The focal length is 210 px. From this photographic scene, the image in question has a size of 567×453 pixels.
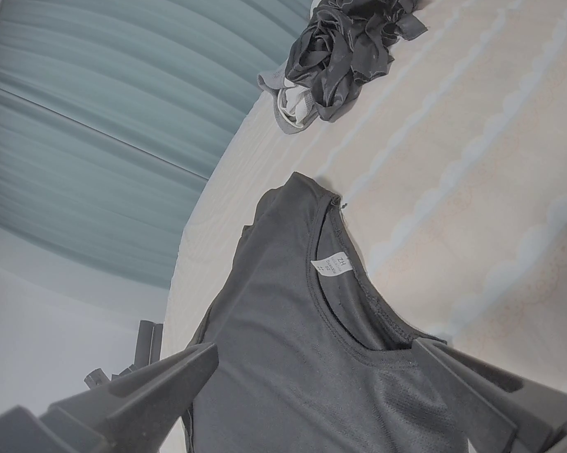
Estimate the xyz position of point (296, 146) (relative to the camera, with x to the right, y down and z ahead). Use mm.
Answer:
(23, -146, 378)

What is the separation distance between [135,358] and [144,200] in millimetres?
1610

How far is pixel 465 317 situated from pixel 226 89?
1.610 m

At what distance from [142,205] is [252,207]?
5.734ft

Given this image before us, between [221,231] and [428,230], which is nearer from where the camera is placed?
[428,230]

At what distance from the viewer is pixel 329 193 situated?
23.0 centimetres

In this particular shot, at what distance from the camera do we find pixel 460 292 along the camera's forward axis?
10.1 cm

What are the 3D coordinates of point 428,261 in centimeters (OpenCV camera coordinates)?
(10.0, 2.3, 12.6)

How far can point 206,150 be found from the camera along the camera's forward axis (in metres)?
1.542

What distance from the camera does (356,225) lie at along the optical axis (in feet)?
0.642

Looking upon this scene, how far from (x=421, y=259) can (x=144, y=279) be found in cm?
290.7

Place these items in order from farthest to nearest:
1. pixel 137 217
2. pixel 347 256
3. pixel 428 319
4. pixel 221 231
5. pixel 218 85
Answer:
pixel 137 217
pixel 218 85
pixel 221 231
pixel 347 256
pixel 428 319

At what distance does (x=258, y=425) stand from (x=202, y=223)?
83.2 centimetres

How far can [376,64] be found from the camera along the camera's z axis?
0.800ft

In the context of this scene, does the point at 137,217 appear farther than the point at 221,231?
Yes

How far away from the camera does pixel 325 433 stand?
12.4 cm

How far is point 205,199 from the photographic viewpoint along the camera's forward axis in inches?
44.28

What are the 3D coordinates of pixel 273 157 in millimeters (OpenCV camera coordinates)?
(-23, -150, 458)

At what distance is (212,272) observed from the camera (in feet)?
1.728

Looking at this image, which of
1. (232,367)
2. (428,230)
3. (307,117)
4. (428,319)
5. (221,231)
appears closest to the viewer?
(428,319)

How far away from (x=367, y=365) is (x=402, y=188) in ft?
0.476

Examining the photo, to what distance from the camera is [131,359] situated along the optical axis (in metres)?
1.881

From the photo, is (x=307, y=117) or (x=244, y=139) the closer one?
(x=307, y=117)
